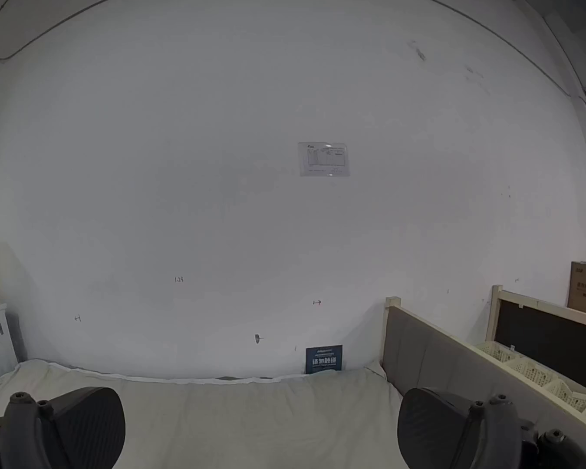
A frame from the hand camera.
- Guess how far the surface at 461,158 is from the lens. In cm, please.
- 121.5 centimeters.
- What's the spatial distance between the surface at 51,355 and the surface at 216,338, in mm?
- 1126 millimeters.
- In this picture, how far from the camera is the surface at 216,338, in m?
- 1.004 meters.
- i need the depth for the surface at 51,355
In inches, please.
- 33.6 inches.
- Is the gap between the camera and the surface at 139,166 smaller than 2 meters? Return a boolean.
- True
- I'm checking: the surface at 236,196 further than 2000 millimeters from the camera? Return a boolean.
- False
